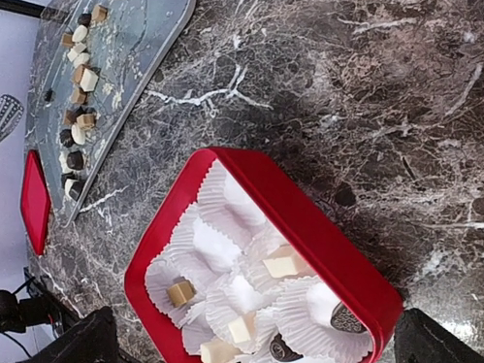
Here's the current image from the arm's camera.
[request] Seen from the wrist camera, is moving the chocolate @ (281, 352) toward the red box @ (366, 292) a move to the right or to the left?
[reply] right
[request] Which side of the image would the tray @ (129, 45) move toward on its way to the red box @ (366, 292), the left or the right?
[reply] right
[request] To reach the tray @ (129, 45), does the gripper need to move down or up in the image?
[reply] up
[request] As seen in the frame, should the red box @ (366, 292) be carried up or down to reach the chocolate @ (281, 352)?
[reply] down
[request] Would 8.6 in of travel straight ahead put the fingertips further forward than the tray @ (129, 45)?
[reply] No.
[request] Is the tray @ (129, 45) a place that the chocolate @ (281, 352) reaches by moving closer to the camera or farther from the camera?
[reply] farther
